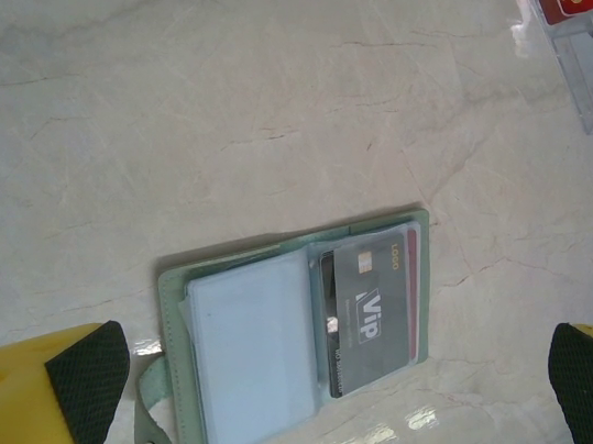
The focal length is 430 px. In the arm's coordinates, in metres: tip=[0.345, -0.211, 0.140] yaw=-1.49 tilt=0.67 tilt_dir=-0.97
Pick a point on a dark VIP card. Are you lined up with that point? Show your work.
Dark VIP card: pixel (364, 273)
Where the gripper would land if lowered vertically: (182, 233)
Error right in the picture ≈ 0.093 m
Error up in the picture ≈ -0.035 m
Picture right, in the arm's axes = (cos(yaw), sin(yaw)) = (cos(-1.49), sin(-1.49)) = (0.081, -0.997)
Picture up, in the arm's axes = (-sin(yaw), cos(yaw)) = (0.997, 0.081)
Move = error right × picture right + error up × picture up = 0.093 × (0.081, -0.997) + (-0.035) × (0.997, 0.081) = (-0.027, -0.096) m
Goal = tip + move = (0.345, -0.211) + (-0.027, -0.096) = (0.318, -0.307) m
Distance to move = √((-0.027)² + (-0.096)²) = 0.100 m
Lined up (within 0.02 m)? 0.100 ≥ 0.02, so no
